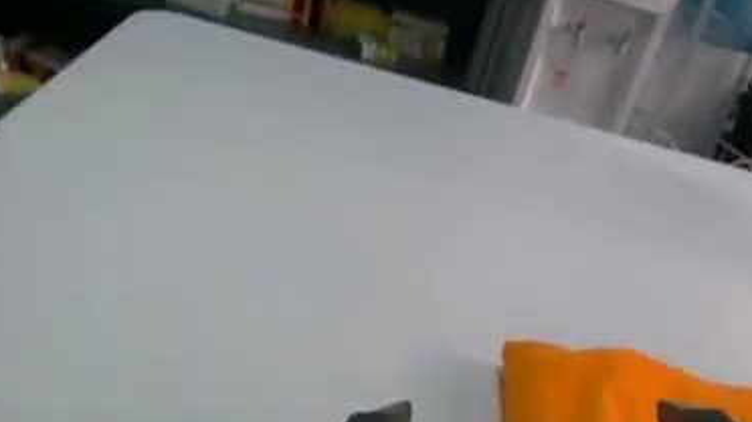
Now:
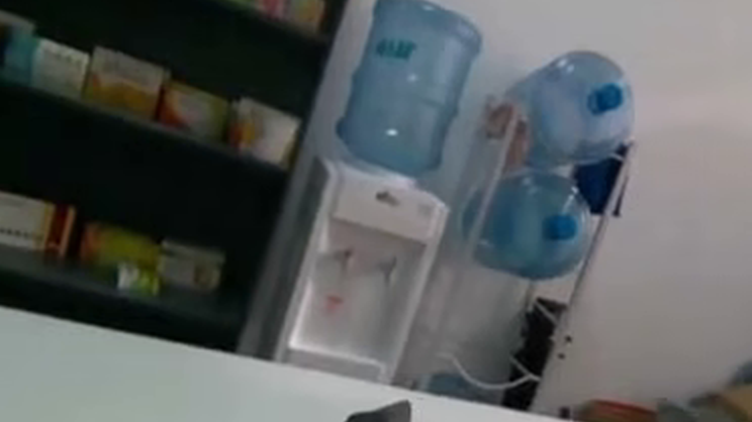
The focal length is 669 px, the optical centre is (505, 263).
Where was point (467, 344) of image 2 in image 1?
[677, 122]
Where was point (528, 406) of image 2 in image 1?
hidden
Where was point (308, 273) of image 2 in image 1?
[539, 46]
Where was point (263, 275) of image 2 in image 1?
[483, 47]
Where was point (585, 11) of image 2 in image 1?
out of view
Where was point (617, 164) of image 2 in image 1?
out of view
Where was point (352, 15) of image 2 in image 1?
out of view
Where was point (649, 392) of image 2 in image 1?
out of view
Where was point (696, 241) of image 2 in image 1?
out of view
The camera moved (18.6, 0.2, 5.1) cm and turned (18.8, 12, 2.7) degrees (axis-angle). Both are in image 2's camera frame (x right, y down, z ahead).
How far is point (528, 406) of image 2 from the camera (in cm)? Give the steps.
Match in image 1: hidden, so can't triangulate
Estimated depth: about 192.9 cm
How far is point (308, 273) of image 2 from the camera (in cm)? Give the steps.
Match in image 1: (539, 46)
Lens distortion: small
With the camera's turn undone = (539, 46) rotated by (-18.8, -12, -2.7) degrees = (394, 274)
Shift in x = 394 - 308 = 86 px
Pixels from centre = 394 - 505 = -111 px
Depth = (focal length * move right - pixels from centre * move ahead) / shift = (669 * 18.6 - (-111) * 5.1) / 86 = (12443.4 - (-566.1)) / 86 = 13009.5 / 86 = 151.3 cm
